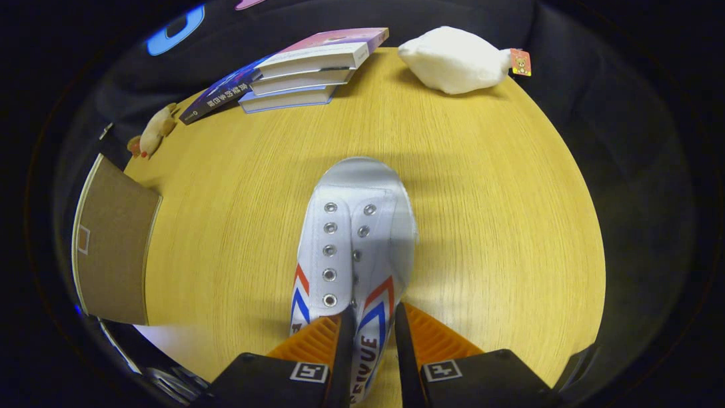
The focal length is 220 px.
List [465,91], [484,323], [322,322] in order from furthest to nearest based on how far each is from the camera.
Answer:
[465,91], [484,323], [322,322]

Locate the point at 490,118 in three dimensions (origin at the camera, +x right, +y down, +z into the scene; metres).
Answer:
(0.173, -0.142, 0.246)

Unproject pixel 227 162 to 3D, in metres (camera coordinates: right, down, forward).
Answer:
(-0.200, -0.074, 0.275)

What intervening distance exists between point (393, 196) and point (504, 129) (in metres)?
0.21

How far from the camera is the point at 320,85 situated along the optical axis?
27.3 cm

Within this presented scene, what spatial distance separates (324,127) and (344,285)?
231 mm

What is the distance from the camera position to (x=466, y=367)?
54mm

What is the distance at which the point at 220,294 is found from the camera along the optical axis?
0.18m

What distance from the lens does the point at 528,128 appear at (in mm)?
232

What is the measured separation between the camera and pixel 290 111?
30.8 cm

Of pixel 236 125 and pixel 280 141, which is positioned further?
pixel 236 125

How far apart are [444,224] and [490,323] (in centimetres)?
11.0

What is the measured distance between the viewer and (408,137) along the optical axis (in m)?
0.24

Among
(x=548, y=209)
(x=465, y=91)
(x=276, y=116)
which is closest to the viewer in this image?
(x=548, y=209)

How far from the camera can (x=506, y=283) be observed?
0.15 metres

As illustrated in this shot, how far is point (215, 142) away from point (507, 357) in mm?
455

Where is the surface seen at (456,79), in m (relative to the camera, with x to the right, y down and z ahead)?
(0.126, -0.206, 0.239)

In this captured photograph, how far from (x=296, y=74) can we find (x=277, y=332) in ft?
1.19

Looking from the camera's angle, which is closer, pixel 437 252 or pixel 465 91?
pixel 437 252

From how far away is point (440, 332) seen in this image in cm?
9.4

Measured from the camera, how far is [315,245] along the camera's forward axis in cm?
14.5

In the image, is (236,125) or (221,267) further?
(236,125)

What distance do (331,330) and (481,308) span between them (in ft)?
0.40
